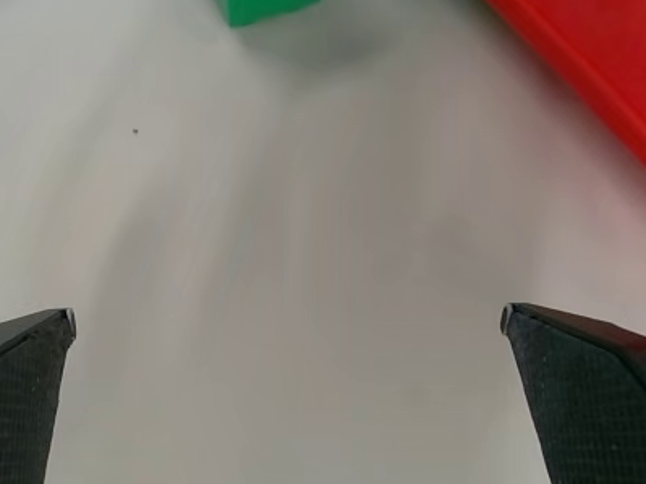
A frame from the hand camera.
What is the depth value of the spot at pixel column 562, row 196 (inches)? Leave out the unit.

7.5

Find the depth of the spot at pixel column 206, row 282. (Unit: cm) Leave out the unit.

17.5

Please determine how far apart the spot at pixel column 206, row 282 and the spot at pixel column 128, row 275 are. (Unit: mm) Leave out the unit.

22

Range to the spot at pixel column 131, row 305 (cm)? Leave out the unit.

17.1

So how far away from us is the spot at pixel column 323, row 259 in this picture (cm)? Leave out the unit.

18.0

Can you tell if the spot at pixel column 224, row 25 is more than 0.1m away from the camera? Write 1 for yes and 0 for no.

1

